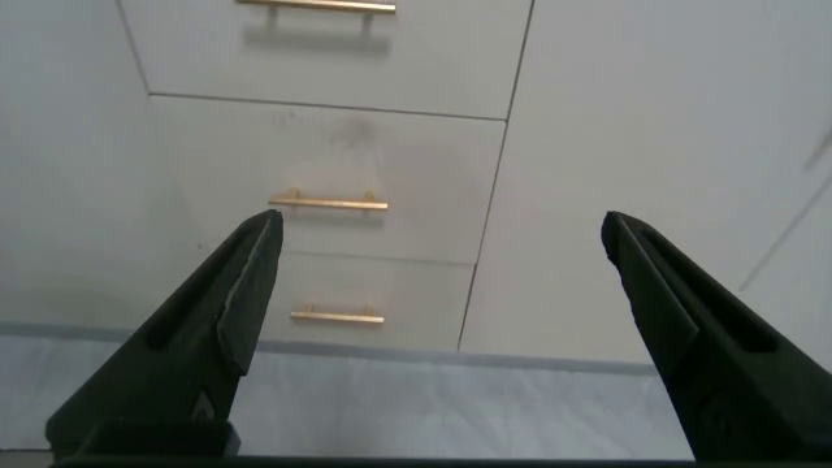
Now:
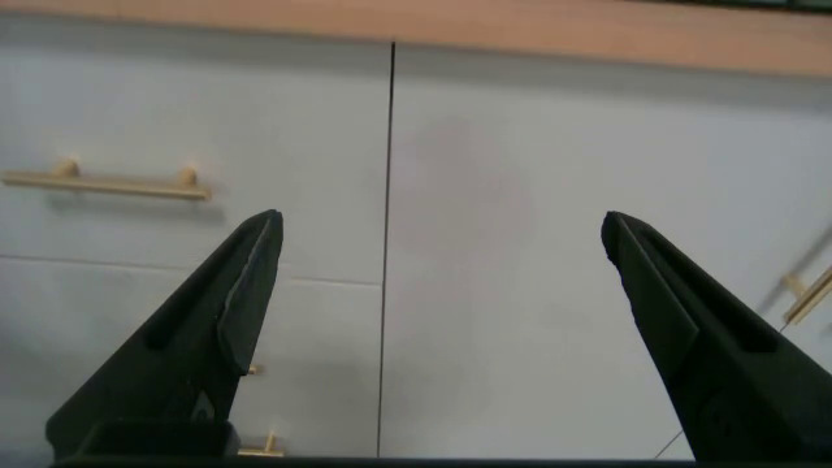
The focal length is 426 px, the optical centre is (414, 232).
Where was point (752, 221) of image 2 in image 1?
[802, 71]
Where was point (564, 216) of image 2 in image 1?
[654, 67]
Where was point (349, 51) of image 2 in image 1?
out of view
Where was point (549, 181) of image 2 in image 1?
[647, 31]
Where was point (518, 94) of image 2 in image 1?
out of view
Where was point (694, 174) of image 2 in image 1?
[760, 24]
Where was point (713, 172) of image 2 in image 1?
[775, 21]
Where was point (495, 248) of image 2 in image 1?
[595, 100]
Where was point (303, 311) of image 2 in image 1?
[426, 168]
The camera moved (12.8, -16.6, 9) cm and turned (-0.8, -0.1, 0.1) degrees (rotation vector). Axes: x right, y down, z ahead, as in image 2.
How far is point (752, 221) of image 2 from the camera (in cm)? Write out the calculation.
In image 1: (802, 71)
Lens distortion: small
Corrected for the turn = (802, 71) rotated by (0.8, 0.1, -0.1) degrees = (805, 63)
Disparity in y = 63 - 221 = -158 px
Pixels from centre = 63 - 232 = -169 px
Depth = (focal length · move down - pixels from centre · move ahead) / disparity = (426 · (-16.6) - (-169) · 9) / (-158) = (-7071.6 - (-1521)) / (-158) = -5550.6 / (-158) = 35.1 cm
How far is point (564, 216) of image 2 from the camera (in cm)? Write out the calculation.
In image 1: (654, 67)
Lens distortion: small
Corrected for the turn = (654, 67) rotated by (0.8, 0.1, -0.1) degrees = (656, 60)
Disparity in y = 60 - 216 = -156 px
Pixels from centre = 60 - 232 = -172 px
Depth = (focal length · move down - pixels from centre · move ahead) / disparity = (426 · (-16.6) - (-172) · 9) / (-156) = (-7071.6 - (-1548)) / (-156) = -5523.6 / (-156) = 35.4 cm
